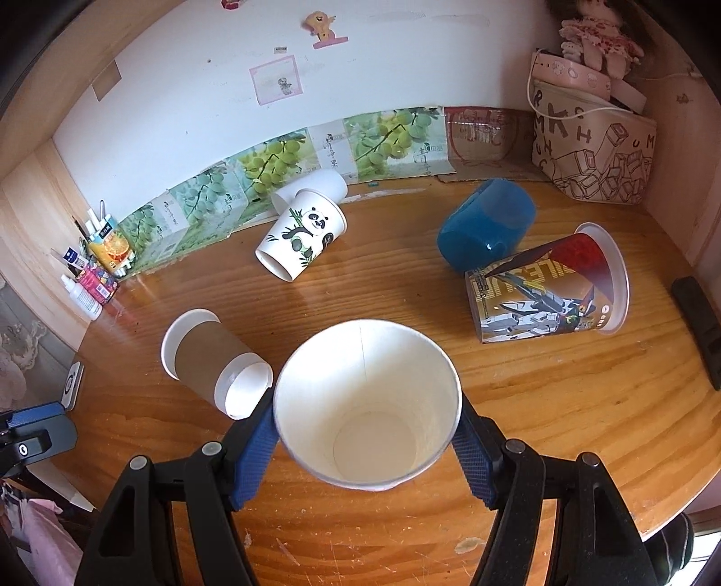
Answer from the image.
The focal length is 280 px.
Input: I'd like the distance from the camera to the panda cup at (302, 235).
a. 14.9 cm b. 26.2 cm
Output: b.
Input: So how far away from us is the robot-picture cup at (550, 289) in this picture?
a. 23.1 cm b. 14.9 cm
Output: b.
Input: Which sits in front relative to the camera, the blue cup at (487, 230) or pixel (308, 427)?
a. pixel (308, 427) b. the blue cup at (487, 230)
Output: a.
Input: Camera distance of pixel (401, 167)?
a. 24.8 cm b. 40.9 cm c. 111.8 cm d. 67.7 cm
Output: b.
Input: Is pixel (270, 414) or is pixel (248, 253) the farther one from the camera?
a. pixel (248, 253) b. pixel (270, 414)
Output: a.
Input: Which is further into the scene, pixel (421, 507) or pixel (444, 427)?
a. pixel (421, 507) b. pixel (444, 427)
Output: a.
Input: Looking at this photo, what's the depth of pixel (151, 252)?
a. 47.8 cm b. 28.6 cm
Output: a.
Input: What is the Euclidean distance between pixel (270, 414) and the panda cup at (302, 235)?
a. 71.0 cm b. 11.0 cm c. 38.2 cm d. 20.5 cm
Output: d.
